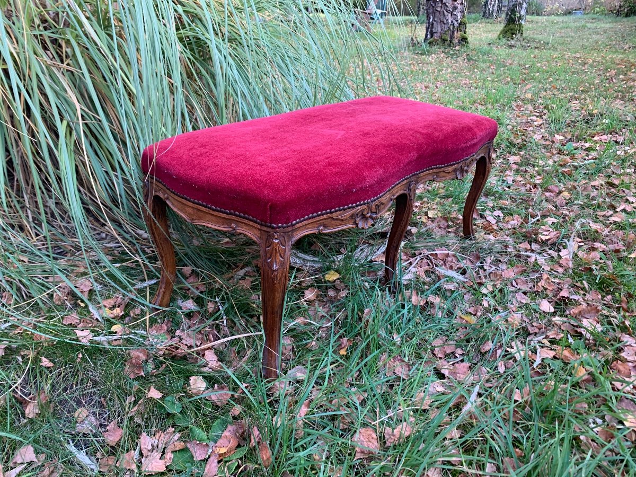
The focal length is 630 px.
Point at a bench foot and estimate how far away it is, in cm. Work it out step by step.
Pixel: (273, 295)
Edges: (271, 378), (276, 231)
Apparent size = sqrt((276 - 271)^2 + (378 - 231)^2) = 147 px
True size: about 37.3 cm
Distance = focal length * true size / apparent size = 630 * 37.3 / 147 = 159.9 cm
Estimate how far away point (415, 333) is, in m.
1.936
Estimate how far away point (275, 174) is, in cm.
152.8
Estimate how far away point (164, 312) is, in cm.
200.3
